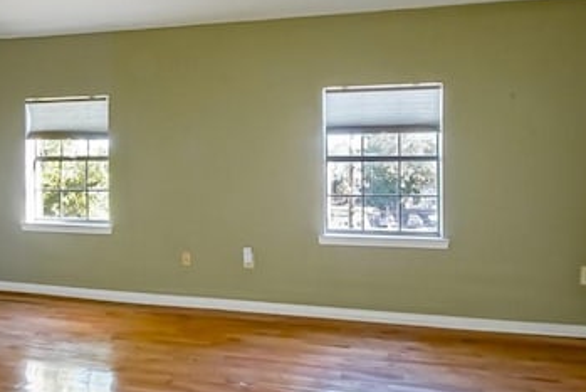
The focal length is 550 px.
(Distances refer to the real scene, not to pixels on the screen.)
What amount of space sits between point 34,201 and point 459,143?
363 centimetres

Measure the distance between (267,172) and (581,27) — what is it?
2378 mm

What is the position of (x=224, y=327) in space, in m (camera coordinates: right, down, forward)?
(-0.51, 0.94, 4.03)

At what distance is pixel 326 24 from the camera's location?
4128 mm

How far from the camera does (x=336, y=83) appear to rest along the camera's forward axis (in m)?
4.14

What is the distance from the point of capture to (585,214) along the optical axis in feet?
13.1

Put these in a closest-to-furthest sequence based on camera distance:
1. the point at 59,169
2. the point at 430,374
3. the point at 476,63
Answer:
the point at 430,374, the point at 476,63, the point at 59,169

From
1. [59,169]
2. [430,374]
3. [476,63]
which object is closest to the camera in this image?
[430,374]

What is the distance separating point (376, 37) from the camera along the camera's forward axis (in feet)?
13.4

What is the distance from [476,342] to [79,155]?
3.43 metres

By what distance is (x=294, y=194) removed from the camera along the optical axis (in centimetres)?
427

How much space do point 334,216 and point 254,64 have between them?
1.33m

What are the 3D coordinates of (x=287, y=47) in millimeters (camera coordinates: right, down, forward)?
(-48, -1148, 4188)

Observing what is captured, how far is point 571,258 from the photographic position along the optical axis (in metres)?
4.03

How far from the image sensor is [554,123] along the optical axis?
396 cm

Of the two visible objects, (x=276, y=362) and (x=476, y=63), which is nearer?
(x=276, y=362)

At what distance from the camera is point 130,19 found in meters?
4.23

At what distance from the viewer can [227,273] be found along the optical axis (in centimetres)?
442

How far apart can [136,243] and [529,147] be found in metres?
3.07

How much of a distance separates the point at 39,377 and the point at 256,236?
188cm

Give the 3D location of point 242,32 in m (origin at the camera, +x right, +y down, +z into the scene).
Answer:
(-0.41, -1.30, 4.24)

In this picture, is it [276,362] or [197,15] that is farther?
[197,15]

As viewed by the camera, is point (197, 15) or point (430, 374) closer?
point (430, 374)
